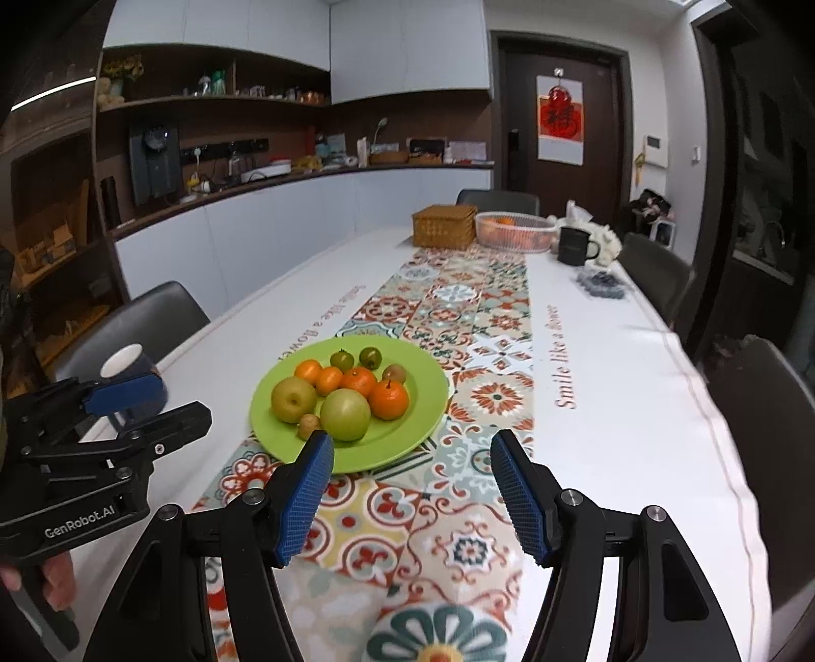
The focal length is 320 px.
<question>A robot ignoring depth compares the image sizes of the dark mug at (573,249) and the large green apple at (344,412). Would it underestimate or overestimate the true size of the dark mug at (573,249) relative to the large green apple at (344,412)?</question>
<answer>underestimate</answer>
<question>Taking error as where the robot ended minus where it should be, in image x increasing rightward: if it should be at the dark mug at (573,249) but ended at the large green apple at (344,412), is the error positive or negative?</question>
<answer>negative</answer>
<question>To slide the dark mug at (573,249) away from the centre of the photo, which side of it should you push on, left or right?</question>
<answer>left</answer>
